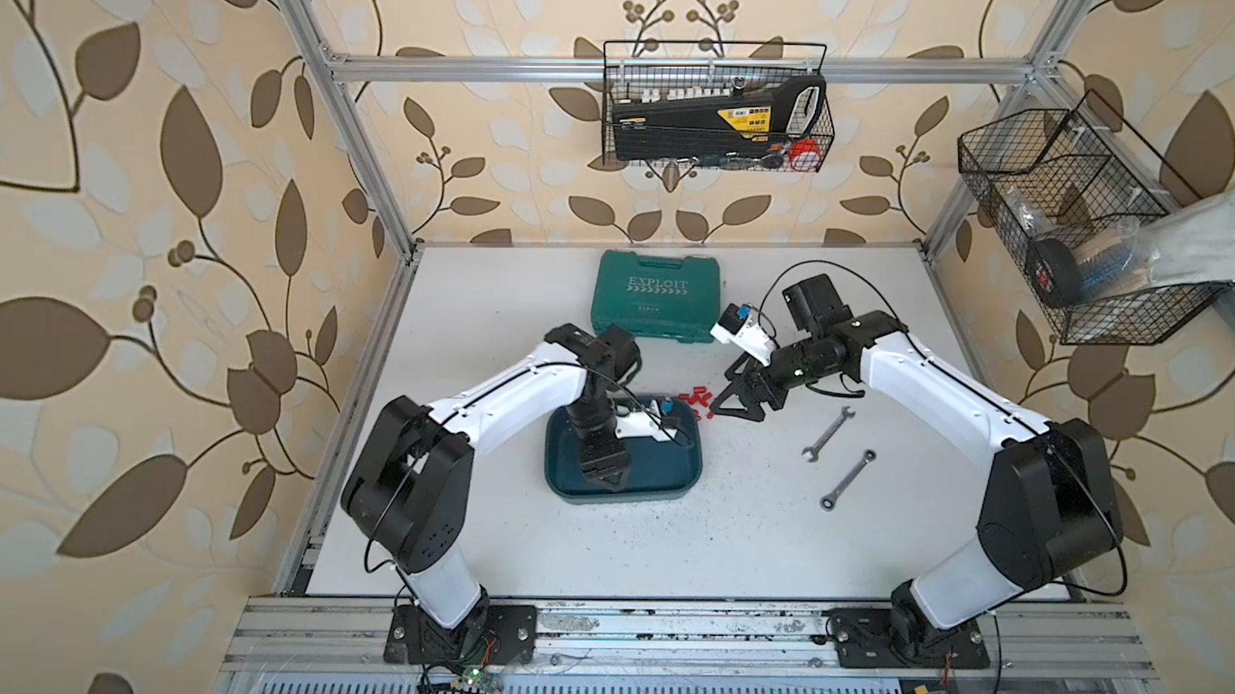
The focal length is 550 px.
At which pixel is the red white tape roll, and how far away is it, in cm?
(805, 153), 87.5 cm
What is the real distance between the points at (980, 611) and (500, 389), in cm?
55.4
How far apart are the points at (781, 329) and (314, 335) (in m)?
0.772
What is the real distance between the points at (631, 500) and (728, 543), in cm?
16.1
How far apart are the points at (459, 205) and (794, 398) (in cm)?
80.8
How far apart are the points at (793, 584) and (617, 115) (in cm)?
74.2
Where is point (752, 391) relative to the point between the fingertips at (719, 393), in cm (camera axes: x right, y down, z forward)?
3.0, -1.8, -8.9
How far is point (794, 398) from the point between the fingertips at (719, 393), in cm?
11.7
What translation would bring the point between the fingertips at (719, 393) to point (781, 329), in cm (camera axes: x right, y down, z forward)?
7.1, -10.0, -8.2
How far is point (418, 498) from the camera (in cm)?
45.5
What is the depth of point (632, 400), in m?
0.755
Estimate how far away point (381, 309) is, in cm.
118.7
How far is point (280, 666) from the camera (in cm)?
73.3
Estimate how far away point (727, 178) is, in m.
1.135
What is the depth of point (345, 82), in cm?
96.3
